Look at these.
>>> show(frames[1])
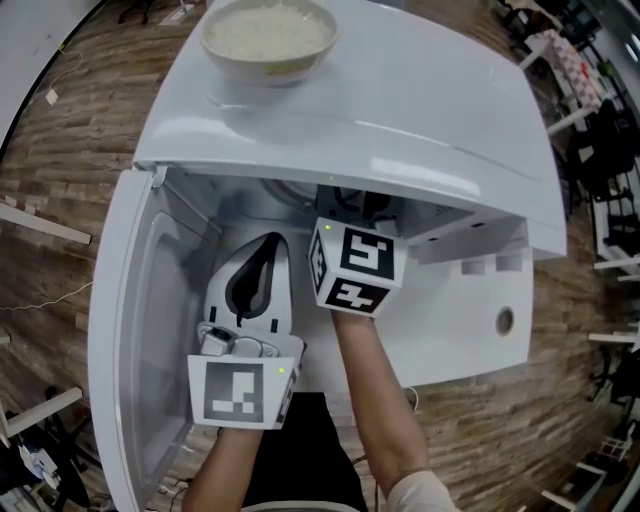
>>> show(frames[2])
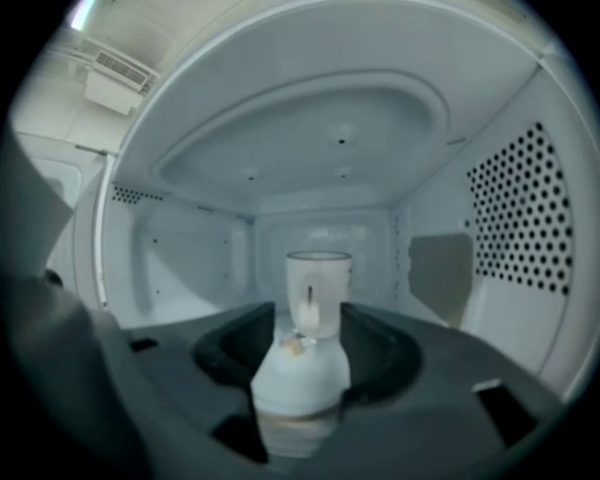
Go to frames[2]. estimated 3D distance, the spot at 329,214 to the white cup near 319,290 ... 17 cm
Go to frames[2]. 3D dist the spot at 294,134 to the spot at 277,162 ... 4 cm
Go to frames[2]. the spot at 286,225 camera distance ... 29 cm
